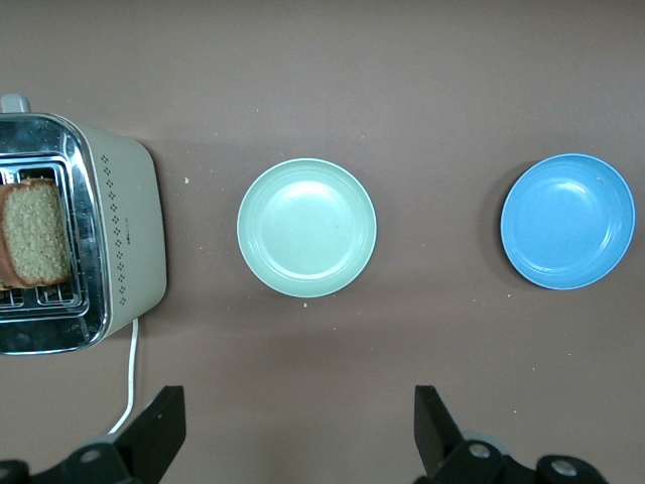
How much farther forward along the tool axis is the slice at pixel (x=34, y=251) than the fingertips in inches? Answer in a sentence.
Along the tool axis, the slice at pixel (x=34, y=251) sits beyond the tool tip by 8.5 in.

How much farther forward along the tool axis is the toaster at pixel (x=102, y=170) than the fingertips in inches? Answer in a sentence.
Along the tool axis, the toaster sits beyond the tool tip by 10.2 in.

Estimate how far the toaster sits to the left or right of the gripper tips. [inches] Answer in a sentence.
The arm's lateral step to align the jaws with the toaster is 8.9 in left.

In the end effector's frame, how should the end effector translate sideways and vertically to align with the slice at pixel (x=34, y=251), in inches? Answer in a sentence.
The alignment correction needed for the slice at pixel (x=34, y=251) in the gripper's own frame is 10.8 in left and 1.5 in up.

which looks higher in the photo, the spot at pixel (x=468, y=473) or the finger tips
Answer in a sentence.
The finger tips are higher in the photo.

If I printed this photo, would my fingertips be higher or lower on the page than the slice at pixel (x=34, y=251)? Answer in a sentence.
In the photo, the fingertips appear lower than the slice at pixel (x=34, y=251).

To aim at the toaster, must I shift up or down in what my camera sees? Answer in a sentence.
Per the wrist feed, pointing the jaws at the toaster needs a move up.

